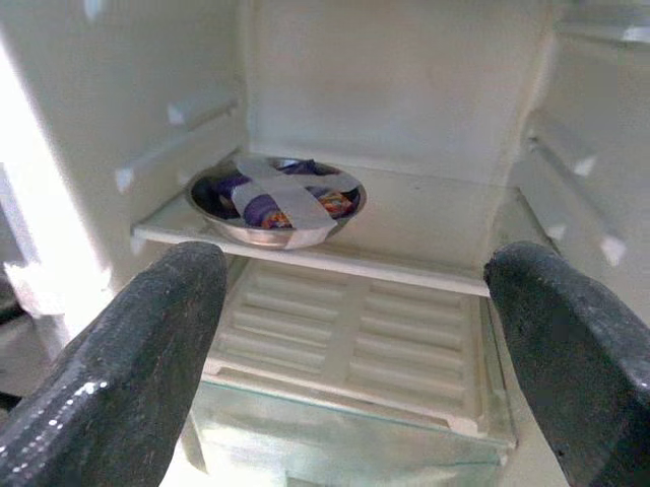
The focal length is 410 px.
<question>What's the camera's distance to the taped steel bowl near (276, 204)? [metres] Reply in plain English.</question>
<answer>The taped steel bowl near (276, 204) is at a depth of 0.353m.</answer>
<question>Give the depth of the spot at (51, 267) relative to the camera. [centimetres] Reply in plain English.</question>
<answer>The spot at (51, 267) is at a depth of 28.3cm.</answer>
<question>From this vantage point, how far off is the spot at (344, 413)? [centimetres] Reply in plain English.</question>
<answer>The spot at (344, 413) is at a depth of 42.4cm.</answer>
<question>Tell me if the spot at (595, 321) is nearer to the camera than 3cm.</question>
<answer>No</answer>
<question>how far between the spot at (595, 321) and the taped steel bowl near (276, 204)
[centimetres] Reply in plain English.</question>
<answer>The estimated distance from the taped steel bowl near (276, 204) to the spot at (595, 321) is 30.3cm.</answer>
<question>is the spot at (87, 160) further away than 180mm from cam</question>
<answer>Yes</answer>
